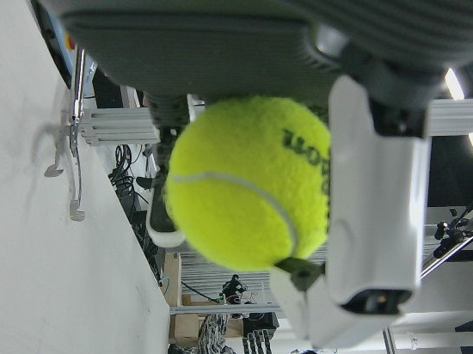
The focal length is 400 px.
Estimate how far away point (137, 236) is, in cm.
135.6
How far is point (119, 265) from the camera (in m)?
0.90
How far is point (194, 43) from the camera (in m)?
0.09
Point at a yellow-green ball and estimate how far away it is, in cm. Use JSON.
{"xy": [248, 180], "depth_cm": 10.9}
